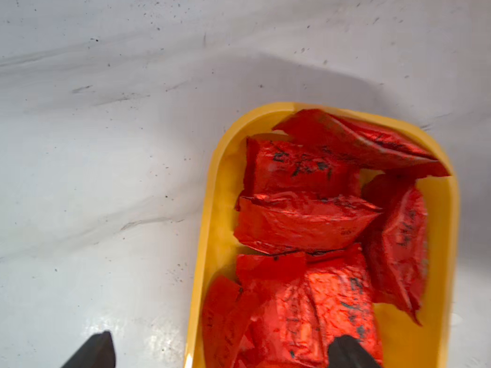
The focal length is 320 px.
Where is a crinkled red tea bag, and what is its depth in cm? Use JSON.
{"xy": [286, 222], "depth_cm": 20.9}
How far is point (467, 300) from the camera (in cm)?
27.2
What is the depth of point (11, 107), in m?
0.245
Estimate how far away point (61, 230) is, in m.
0.245
